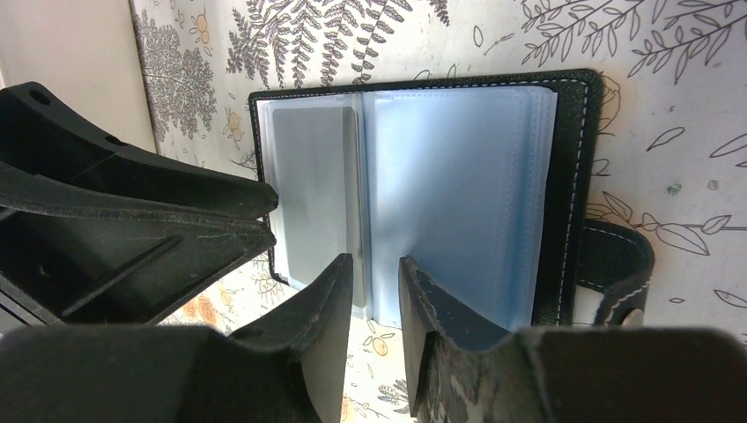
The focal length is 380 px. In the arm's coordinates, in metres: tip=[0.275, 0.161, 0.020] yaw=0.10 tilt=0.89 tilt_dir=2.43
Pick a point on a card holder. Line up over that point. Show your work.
Card holder: pixel (574, 85)
Where the gripper would land: (386, 257)
Gap right in the image ~ 0.061 m
Gap up in the image ~ 0.064 m
Image right, in the arm's axes = (cos(yaw), sin(yaw)) = (cos(0.10), sin(0.10)) = (0.995, 0.100)
Image up, in the arm's axes = (-sin(yaw), cos(yaw)) = (-0.100, 0.995)
Move = gap right * image right + gap up * image up = 0.061 * (0.995, 0.100) + 0.064 * (-0.100, 0.995) = (0.054, 0.070) m
Target = tip + move = (0.275, 0.161) + (0.054, 0.070) = (0.329, 0.231) m
Distance to move = sqrt(0.054**2 + 0.070**2) = 0.088 m
Already lined up (within 0.02 m)? 0.088 >= 0.02, so no
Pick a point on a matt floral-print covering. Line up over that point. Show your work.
Matt floral-print covering: pixel (226, 48)
Where the gripper would land: (386, 257)
Gap right in the image ~ -0.120 m
Gap up in the image ~ 0.090 m
Image right, in the arm's axes = (cos(yaw), sin(yaw)) = (cos(0.10), sin(0.10)) = (0.995, 0.100)
Image up, in the arm's axes = (-sin(yaw), cos(yaw)) = (-0.100, 0.995)
Move = gap right * image right + gap up * image up = -0.120 * (0.995, 0.100) + 0.090 * (-0.100, 0.995) = (-0.128, 0.078) m
Target = tip + move = (0.275, 0.161) + (-0.128, 0.078) = (0.147, 0.239) m
Distance to move = sqrt((-0.128)**2 + 0.078**2) = 0.150 m
Already lined up (within 0.02 m)? 0.150 >= 0.02, so no
